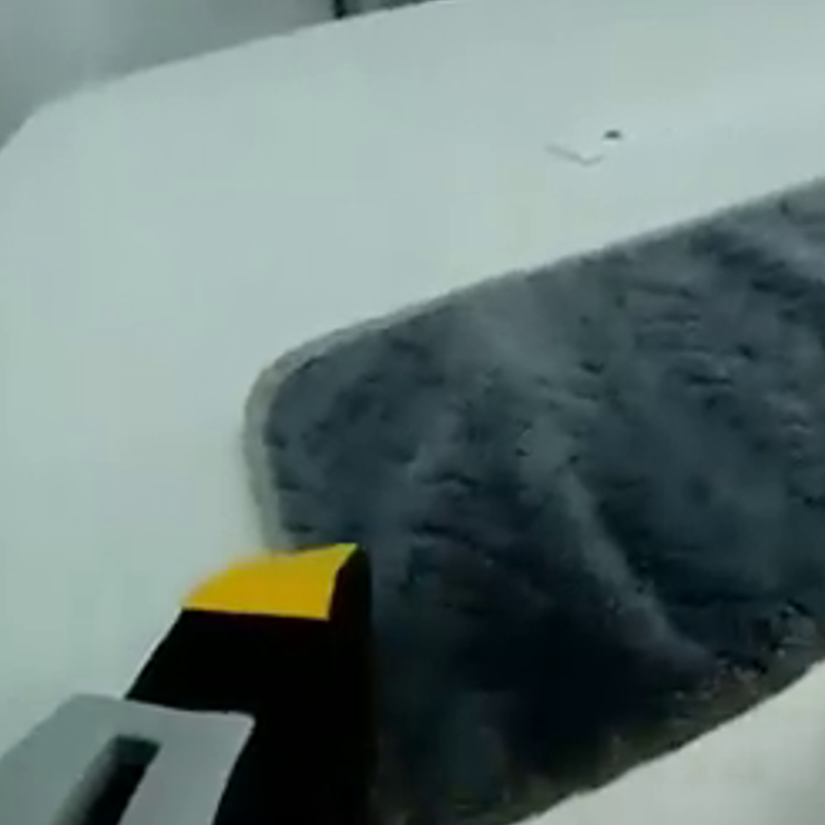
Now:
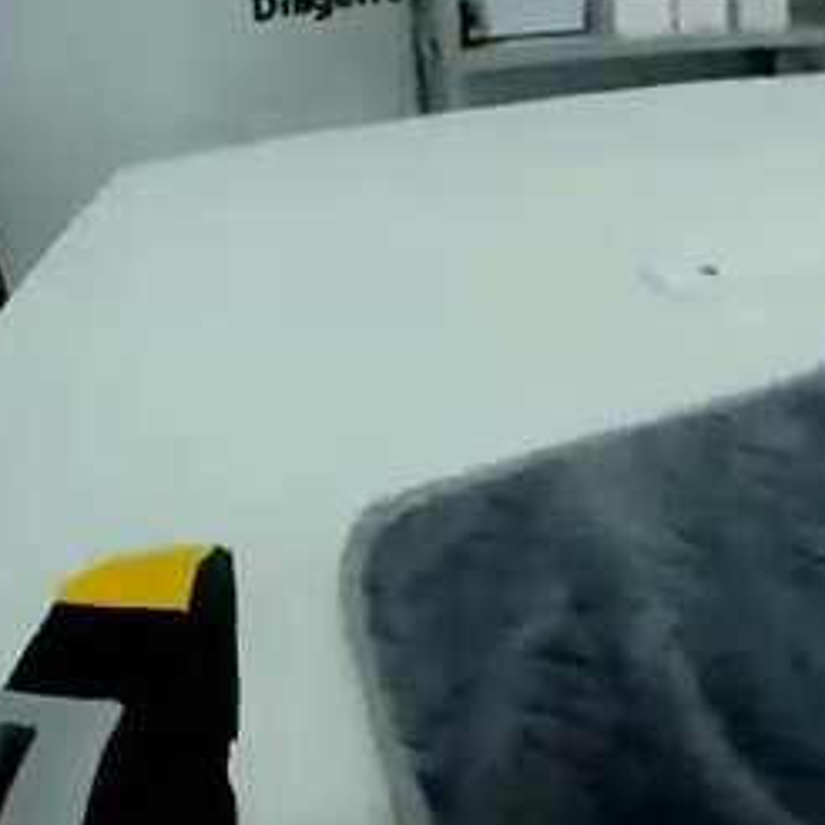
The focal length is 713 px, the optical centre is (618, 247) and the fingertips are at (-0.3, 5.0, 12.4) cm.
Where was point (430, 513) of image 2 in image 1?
[329, 361]
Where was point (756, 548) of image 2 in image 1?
[653, 376]
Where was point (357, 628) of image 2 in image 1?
[258, 479]
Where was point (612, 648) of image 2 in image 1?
[504, 474]
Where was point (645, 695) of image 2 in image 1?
[537, 516]
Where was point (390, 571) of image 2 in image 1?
[293, 422]
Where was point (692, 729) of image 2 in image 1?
[589, 552]
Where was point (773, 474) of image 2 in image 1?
[671, 309]
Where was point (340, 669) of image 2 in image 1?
[245, 521]
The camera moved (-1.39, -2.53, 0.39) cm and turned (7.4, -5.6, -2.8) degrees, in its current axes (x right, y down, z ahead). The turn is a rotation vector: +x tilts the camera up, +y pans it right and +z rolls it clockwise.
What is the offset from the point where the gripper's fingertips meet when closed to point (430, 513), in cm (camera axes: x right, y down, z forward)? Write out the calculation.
Same point in image 1: (329, 361)
Lens distortion: too large to triangulate
Depth ≈ 22.2 cm
Right of the camera ≈ -6.3 cm
Down from the camera ≈ 9.0 cm
From the fingertips = (right, down, depth) - fingertips = (-6.3, 9.0, 22.2) - (-0.3, 5.0, 12.4) = (-6.0, 4.0, 9.8) cm
Between the fingers? no
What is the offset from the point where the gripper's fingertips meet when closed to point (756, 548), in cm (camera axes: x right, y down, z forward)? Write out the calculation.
Same point in image 1: (653, 376)
Lens distortion: too large to triangulate
Depth ≈ 20.2 cm
Right of the camera ≈ 4.2 cm
Down from the camera ≈ 9.2 cm
From the fingertips = (right, down, depth) - fingertips = (4.2, 9.2, 20.2) - (-0.3, 5.0, 12.4) = (4.5, 4.2, 7.8) cm
Between the fingers? no
